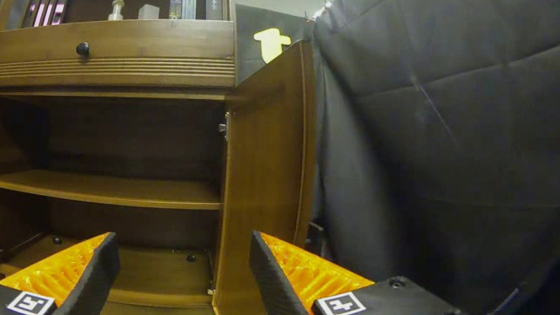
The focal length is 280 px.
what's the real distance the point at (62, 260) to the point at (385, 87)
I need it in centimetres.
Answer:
~98 centimetres.
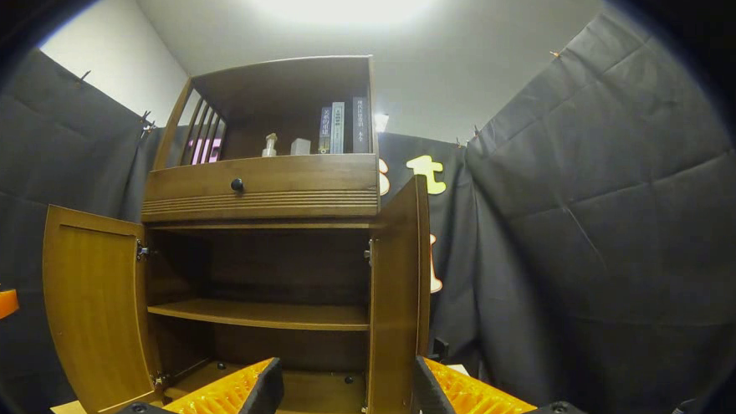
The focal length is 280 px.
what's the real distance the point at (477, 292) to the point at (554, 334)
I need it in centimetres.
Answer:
~48 centimetres.
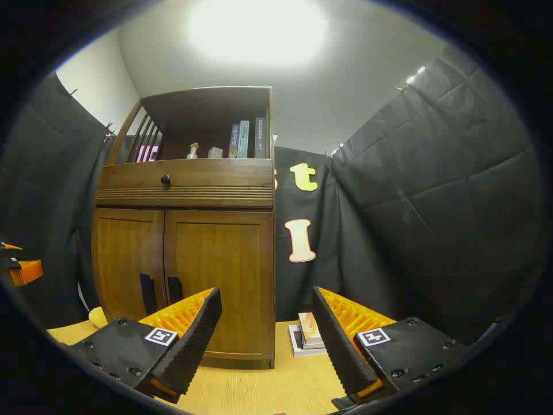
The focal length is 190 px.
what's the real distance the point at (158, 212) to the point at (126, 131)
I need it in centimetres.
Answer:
~44 centimetres.
